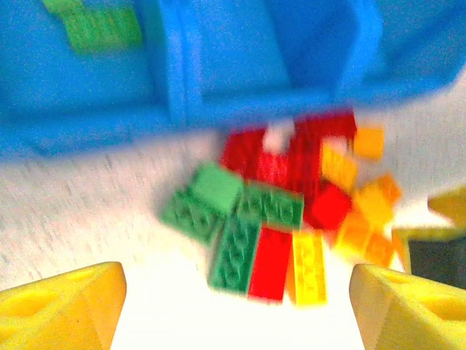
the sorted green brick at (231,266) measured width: 0.034 metres
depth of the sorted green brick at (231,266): 0.242 metres
